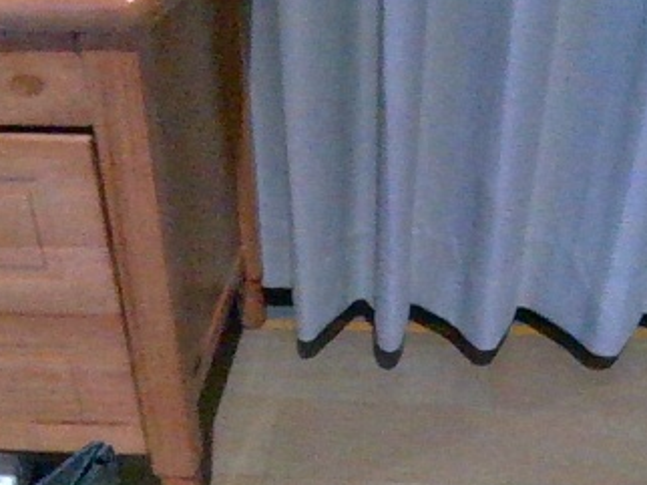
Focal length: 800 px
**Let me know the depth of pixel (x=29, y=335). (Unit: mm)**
618

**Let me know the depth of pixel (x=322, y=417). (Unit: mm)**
928

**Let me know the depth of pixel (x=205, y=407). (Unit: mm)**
951

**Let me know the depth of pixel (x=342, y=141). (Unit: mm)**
906

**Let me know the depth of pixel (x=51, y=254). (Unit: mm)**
584

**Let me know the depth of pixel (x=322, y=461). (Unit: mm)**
861

